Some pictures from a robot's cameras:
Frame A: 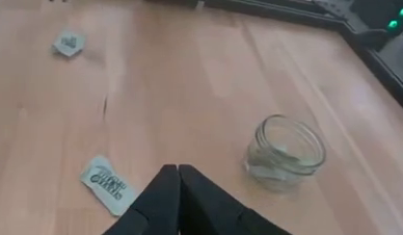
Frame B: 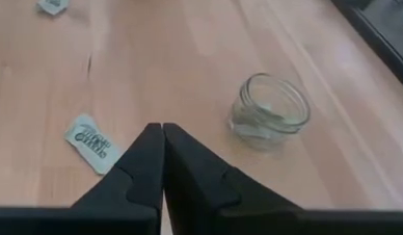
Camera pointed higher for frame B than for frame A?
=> no
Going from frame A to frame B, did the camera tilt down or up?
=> down
